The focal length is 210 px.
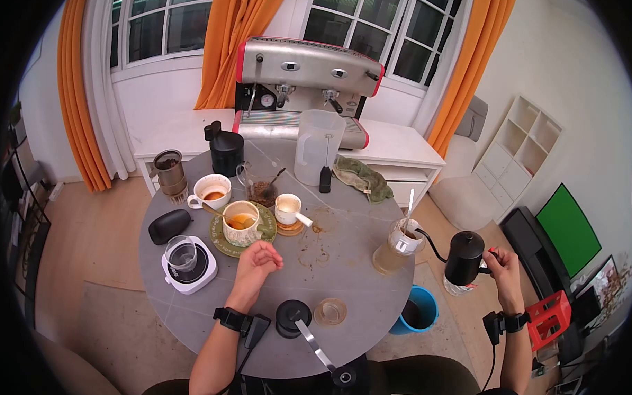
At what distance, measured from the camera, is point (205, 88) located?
0.97 metres

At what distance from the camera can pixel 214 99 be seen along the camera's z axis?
3.565 ft

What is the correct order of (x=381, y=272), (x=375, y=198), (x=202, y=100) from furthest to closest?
(x=202, y=100) > (x=375, y=198) > (x=381, y=272)

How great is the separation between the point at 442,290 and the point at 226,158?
5.159ft

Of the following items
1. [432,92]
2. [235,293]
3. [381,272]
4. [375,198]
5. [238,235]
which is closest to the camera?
[235,293]

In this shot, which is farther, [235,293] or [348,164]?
[348,164]

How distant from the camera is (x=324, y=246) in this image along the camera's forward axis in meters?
0.52

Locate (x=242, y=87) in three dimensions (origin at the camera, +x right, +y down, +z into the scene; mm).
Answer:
(-327, -476, 798)

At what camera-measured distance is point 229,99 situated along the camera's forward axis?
3.727 feet

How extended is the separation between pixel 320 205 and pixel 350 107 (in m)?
0.66

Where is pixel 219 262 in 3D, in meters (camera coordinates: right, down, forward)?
(-0.219, 0.146, 0.433)

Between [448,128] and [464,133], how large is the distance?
45.6 centimetres

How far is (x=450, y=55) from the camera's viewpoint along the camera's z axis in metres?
1.17

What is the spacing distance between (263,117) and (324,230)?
24.11 inches

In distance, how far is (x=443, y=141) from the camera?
62.45 inches

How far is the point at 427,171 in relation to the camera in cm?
144.7

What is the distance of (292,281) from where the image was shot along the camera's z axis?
0.45 meters

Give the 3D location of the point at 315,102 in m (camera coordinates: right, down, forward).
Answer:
(-0.007, -0.491, 1.032)

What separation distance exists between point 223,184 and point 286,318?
41.1cm

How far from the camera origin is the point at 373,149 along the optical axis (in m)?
1.17

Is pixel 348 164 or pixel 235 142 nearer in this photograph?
pixel 235 142

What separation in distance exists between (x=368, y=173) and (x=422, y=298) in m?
0.75
